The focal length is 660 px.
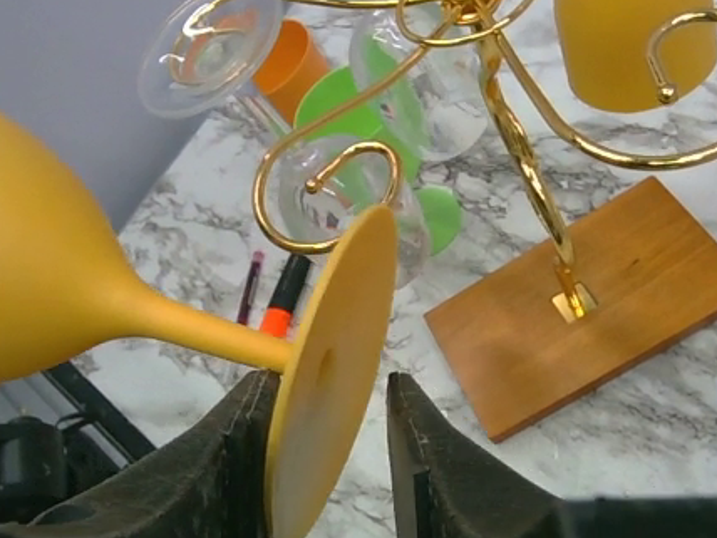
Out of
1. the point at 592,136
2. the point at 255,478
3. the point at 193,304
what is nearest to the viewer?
the point at 255,478

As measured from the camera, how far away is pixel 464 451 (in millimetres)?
93

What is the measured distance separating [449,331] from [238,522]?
1.456ft

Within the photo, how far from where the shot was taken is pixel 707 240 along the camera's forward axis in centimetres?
47.1

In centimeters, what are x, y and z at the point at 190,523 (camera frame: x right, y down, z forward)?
(-1.8, 2.8, 7.0)

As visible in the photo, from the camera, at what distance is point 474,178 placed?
0.61m

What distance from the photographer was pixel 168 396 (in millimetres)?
648

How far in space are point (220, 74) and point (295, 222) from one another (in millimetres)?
103

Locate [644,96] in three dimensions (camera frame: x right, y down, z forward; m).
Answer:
(0.154, -0.093, 0.356)

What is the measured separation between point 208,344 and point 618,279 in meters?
0.41

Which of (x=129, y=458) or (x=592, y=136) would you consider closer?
(x=592, y=136)

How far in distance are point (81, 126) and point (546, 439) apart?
61.3cm

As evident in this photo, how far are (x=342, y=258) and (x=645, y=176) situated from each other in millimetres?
483

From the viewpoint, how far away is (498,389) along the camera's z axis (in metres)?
0.49

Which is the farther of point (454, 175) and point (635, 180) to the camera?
point (454, 175)

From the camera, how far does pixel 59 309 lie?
14.5 centimetres

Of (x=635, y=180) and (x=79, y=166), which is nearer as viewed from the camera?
(x=635, y=180)

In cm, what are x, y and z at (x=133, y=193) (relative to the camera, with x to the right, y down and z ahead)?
(-28.7, -9.5, 83.9)

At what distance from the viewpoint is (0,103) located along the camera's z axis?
0.69 metres

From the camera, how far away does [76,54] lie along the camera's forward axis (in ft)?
2.40

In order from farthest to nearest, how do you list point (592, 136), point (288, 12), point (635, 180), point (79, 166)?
1. point (288, 12)
2. point (79, 166)
3. point (592, 136)
4. point (635, 180)

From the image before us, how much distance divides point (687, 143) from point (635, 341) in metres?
0.18

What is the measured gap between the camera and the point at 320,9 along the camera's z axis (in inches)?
32.62
